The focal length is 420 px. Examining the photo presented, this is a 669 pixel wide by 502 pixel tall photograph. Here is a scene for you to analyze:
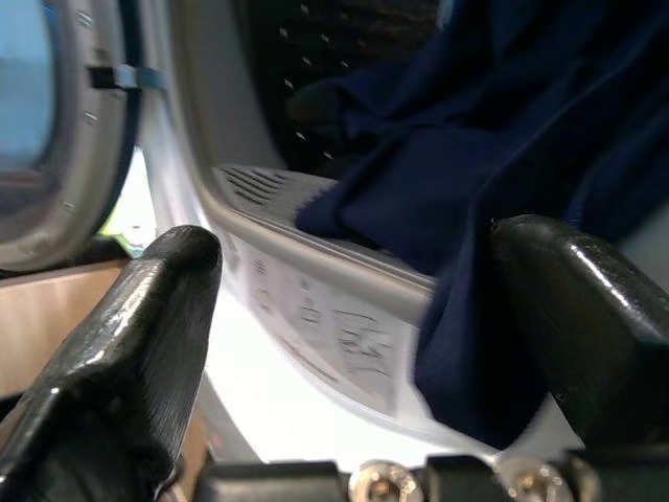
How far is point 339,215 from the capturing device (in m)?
0.217

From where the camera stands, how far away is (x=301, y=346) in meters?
0.260

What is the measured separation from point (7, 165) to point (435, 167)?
0.355 metres

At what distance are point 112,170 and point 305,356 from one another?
232 millimetres

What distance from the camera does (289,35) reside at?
17.40 inches

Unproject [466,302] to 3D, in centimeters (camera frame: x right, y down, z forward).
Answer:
(3.1, 1.3, 9.9)

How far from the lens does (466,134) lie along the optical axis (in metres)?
0.200

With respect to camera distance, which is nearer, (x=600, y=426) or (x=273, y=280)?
(x=600, y=426)

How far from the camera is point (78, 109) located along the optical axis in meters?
0.329

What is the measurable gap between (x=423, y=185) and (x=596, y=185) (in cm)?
9.4

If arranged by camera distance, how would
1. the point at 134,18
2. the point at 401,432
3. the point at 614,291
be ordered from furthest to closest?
the point at 134,18, the point at 401,432, the point at 614,291

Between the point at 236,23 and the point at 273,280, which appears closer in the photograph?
the point at 273,280

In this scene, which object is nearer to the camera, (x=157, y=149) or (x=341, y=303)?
(x=341, y=303)

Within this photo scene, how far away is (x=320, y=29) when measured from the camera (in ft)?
1.541

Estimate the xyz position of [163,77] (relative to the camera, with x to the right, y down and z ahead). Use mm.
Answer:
(-134, -131, 327)

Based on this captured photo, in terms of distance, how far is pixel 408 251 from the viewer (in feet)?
0.626

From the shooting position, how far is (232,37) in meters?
0.384

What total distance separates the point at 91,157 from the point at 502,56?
31.4cm

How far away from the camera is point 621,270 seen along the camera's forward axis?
6.7 cm

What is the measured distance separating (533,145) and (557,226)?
1.38 inches

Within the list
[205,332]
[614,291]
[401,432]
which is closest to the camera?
[614,291]

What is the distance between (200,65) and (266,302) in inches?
8.37

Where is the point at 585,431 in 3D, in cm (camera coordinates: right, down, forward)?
(4.2, 3.1, 7.1)
